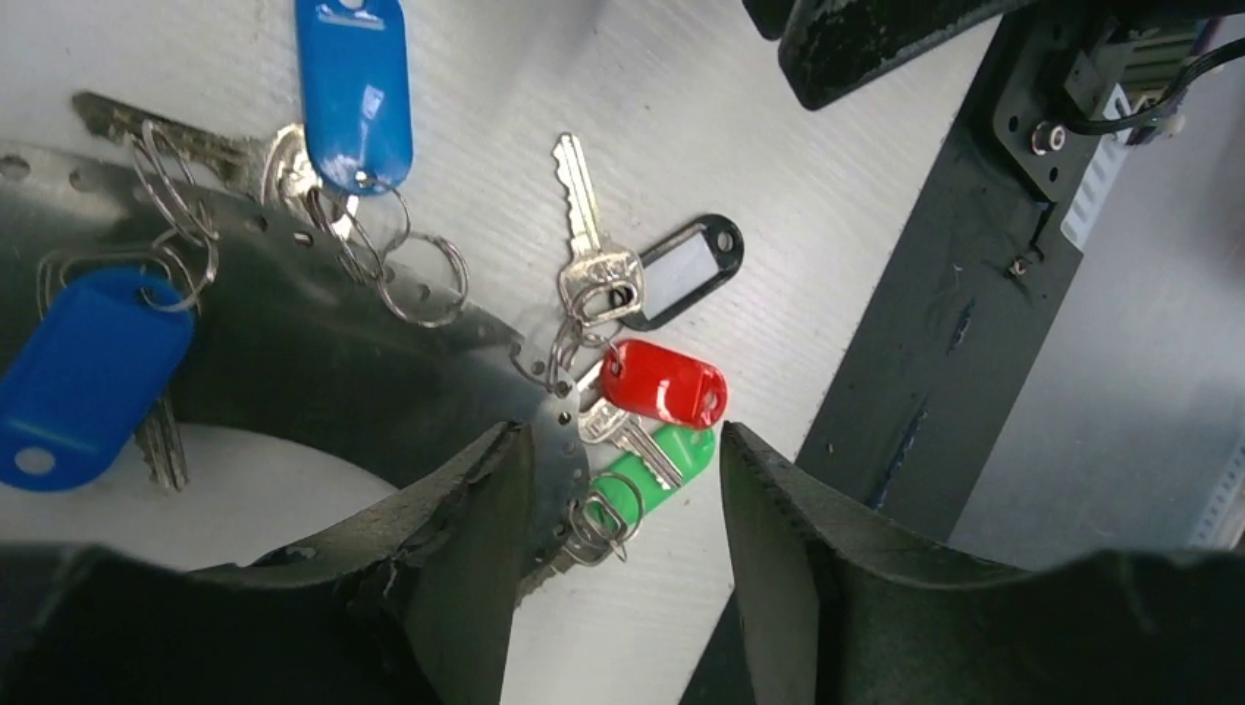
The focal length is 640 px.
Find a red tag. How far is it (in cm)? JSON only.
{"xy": [659, 385], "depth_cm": 19.6}
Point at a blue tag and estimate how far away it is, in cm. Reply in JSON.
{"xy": [88, 375], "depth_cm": 12.1}
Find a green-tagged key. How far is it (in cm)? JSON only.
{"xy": [689, 444], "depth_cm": 21.3}
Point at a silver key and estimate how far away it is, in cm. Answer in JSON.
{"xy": [602, 270], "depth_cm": 18.4}
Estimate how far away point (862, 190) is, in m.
0.229
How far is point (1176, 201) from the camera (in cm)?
34.8
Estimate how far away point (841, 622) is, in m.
0.064
